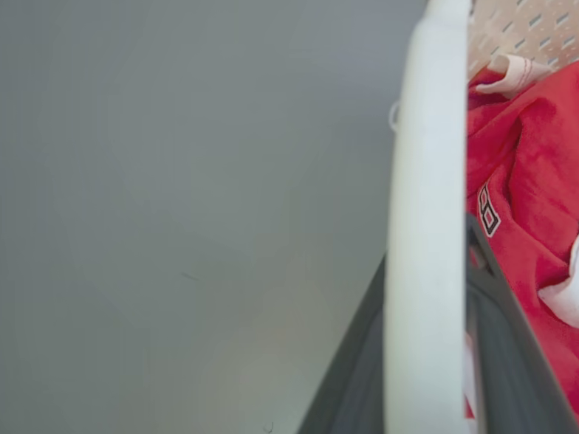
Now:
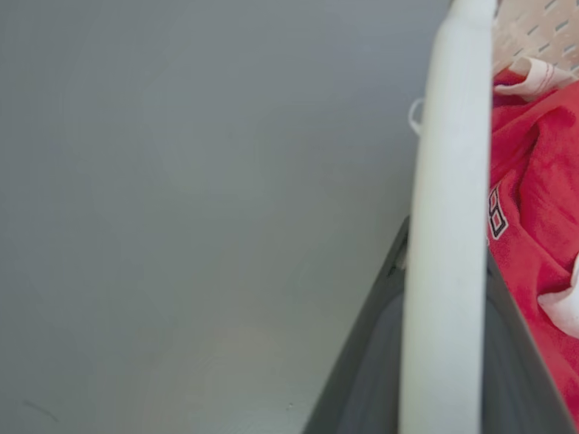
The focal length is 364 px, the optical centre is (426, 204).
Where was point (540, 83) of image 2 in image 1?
[519, 78]
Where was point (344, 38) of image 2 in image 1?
[322, 53]
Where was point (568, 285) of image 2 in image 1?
[566, 275]
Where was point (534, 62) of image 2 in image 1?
[511, 59]
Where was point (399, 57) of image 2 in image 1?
[378, 67]
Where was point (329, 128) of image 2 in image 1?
[315, 143]
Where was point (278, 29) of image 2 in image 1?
[255, 51]
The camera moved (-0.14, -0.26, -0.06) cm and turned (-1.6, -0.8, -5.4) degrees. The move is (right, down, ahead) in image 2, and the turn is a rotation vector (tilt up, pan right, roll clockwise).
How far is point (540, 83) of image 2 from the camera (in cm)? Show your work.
Match in image 1: (519, 78)
Lens distortion: small
With the camera's turn undone = (519, 78) rotated by (1.6, 0.8, 5.4) degrees = (537, 76)
Parallax in y = 76 − 83 = -7 px, too small to triangulate
Estimated depth ≈ 14.2 cm
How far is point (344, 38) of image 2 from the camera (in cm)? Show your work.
Match in image 1: (322, 53)
Lens distortion: small
With the camera's turn undone = (322, 53) rotated by (1.6, 0.8, 5.4) degrees = (341, 33)
Parallax in y = 33 − 38 = -5 px, too small to triangulate
Estimated depth ≈ 21.2 cm
